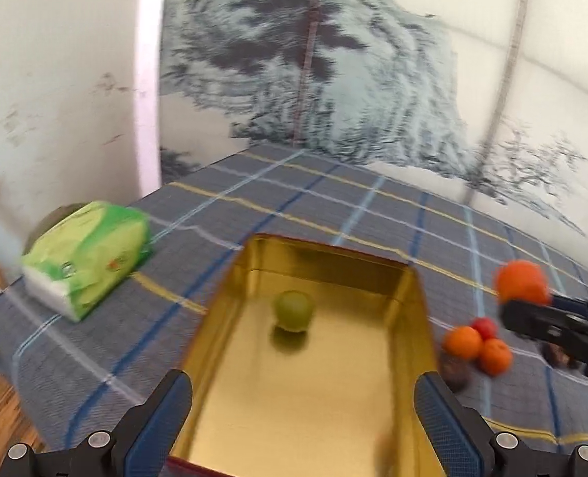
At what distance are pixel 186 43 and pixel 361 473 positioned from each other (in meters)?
1.06

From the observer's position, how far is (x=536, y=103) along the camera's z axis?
0.58m

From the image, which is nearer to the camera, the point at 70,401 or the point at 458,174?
the point at 70,401

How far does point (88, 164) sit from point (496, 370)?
43.72 inches

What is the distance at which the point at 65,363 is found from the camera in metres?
0.21

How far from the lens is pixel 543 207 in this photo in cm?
67.2

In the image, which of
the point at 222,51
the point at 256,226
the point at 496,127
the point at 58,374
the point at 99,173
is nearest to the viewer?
the point at 58,374

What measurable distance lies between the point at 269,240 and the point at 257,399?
0.531ft

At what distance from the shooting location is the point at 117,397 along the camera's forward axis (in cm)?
19.8

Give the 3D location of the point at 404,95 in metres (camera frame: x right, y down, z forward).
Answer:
(0.270, -0.370, 0.715)

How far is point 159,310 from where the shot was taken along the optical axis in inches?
11.14

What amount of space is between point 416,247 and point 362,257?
176mm

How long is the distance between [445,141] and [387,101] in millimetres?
178

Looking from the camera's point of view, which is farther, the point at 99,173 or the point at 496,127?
the point at 99,173

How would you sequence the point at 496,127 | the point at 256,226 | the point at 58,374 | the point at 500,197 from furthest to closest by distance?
1. the point at 500,197
2. the point at 496,127
3. the point at 256,226
4. the point at 58,374

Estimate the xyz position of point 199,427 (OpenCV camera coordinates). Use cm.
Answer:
(-7.0, 13.2, 19.1)

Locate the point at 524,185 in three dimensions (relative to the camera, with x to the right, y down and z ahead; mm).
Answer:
(606, -165, 682)

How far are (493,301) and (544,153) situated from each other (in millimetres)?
552

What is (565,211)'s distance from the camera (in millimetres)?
637

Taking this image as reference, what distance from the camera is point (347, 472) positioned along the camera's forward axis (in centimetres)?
17.6

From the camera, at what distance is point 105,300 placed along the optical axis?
28.0 centimetres

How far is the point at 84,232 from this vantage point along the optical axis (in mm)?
270

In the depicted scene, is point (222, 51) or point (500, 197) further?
point (222, 51)
